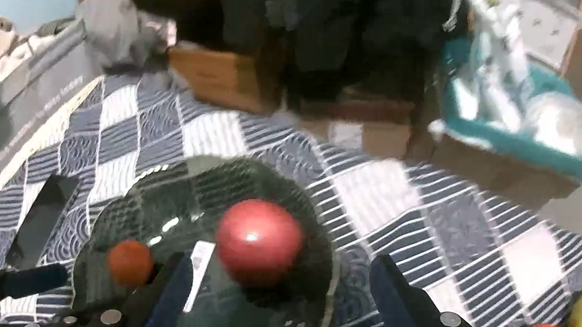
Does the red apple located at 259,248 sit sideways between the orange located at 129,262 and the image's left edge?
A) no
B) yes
A) no
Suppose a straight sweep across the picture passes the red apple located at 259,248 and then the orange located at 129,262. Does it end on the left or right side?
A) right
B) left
B) left
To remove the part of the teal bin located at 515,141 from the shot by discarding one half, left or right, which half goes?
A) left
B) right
B) right
